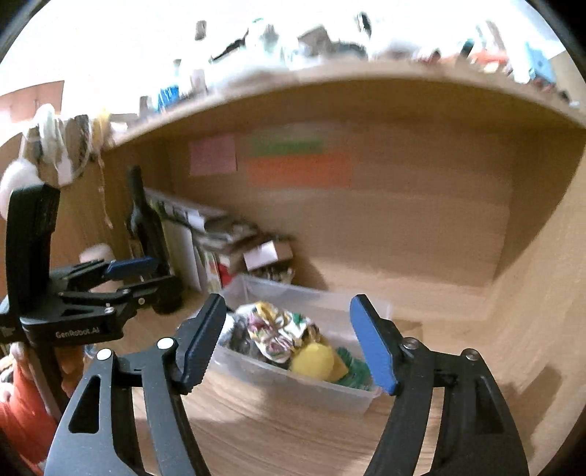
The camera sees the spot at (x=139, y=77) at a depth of 474 millimeters.
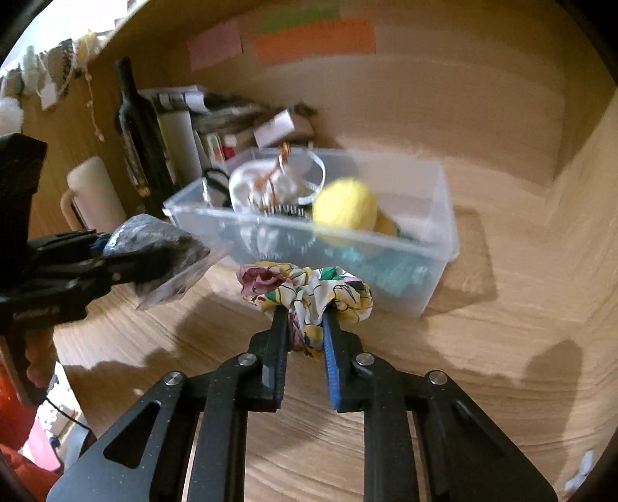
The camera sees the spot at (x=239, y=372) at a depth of 70 millimeters.
